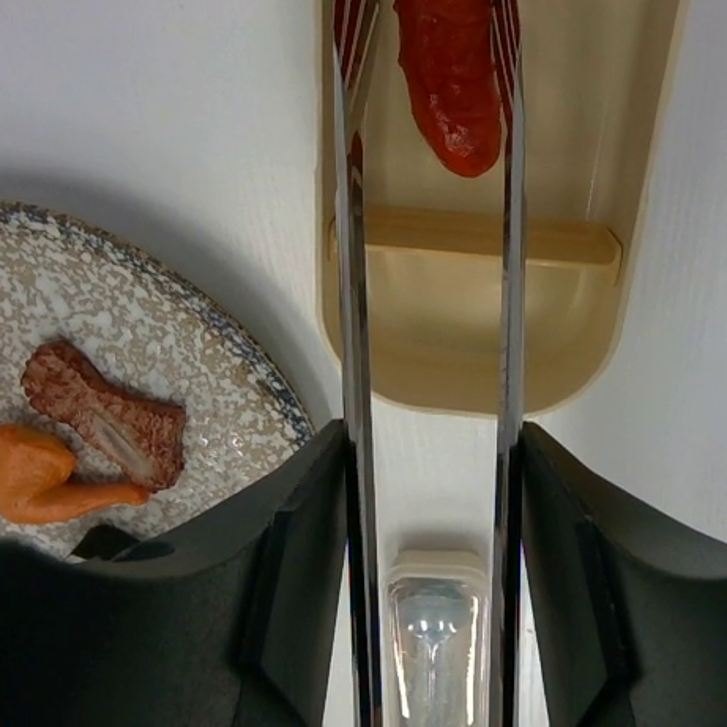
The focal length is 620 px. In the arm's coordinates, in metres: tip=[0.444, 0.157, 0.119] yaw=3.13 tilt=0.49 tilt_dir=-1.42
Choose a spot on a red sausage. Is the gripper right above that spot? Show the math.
Red sausage: pixel (442, 5)
Going straight down, the gripper lands at: (458, 305)
Offset right in the image ≈ -0.002 m
Offset up in the image ≈ 0.100 m
Image right, in the arm's axes = (cos(yaw), sin(yaw)) = (cos(3.13), sin(3.13)) = (-1.000, 0.012)
Image up, in the arm's axes = (-sin(yaw), cos(yaw)) = (-0.012, -1.000)
Move = offset right · image right + offset up · image up = -0.002 · (-1.000, 0.012) + 0.100 · (-0.012, -1.000) = (0.001, -0.100) m
Target = tip + move = (0.444, 0.157) + (0.001, -0.100) = (0.445, 0.057) m
Length of the move = √(0.001² + (-0.100)²) = 0.100 m
Lined up (within 0.02 m)? 0.100 ≥ 0.02, so no
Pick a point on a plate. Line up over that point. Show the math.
Plate: pixel (26, 276)
Going straight down, the gripper lands at: (458, 305)
Offset right in the image ≈ -0.174 m
Offset up in the image ≈ 0.012 m
Image right, in the arm's axes = (cos(yaw), sin(yaw)) = (cos(3.13), sin(3.13)) = (-1.000, 0.012)
Image up, in the arm's axes = (-sin(yaw), cos(yaw)) = (-0.012, -1.000)
Move = offset right · image right + offset up · image up = -0.174 · (-1.000, 0.012) + 0.012 · (-0.012, -1.000) = (0.174, -0.014) m
Target = tip + move = (0.444, 0.157) + (0.174, -0.014) = (0.618, 0.143) m
Length of the move = √(0.174² + (-0.014)²) = 0.175 m
Already lined up (within 0.02 m)? 0.175 ≥ 0.02, so no
